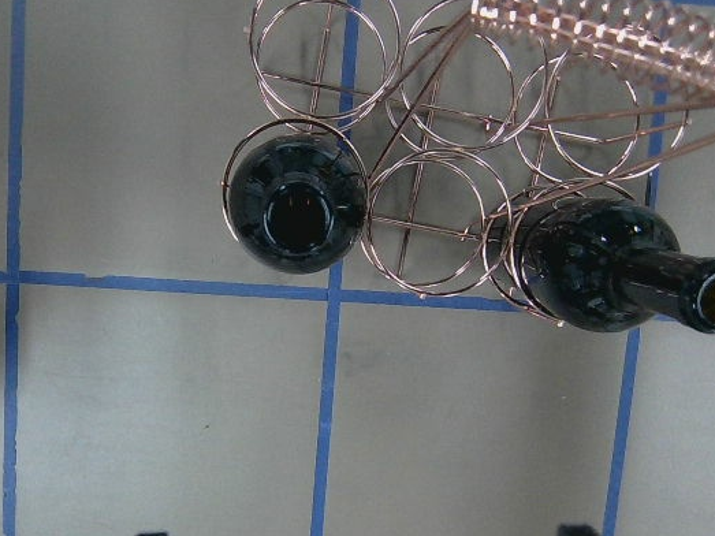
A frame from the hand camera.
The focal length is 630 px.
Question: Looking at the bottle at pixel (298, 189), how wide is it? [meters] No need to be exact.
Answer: 0.07 meters.

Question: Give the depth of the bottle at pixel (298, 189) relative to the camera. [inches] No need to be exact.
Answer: 9 inches.

